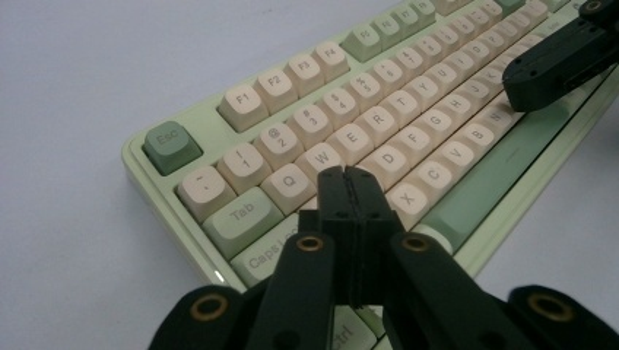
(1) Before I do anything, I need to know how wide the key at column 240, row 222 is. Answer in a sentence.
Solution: I'd estimate 0.6 inches.
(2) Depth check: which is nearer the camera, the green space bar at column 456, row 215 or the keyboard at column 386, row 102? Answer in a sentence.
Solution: Pretty sure it's the green space bar.
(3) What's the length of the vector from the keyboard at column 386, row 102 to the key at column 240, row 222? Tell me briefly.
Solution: 3.8 inches or so.
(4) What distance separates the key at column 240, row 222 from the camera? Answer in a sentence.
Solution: I'd say 4.7 inches.
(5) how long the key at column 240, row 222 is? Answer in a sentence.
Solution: It comes to about 1.0 inches.
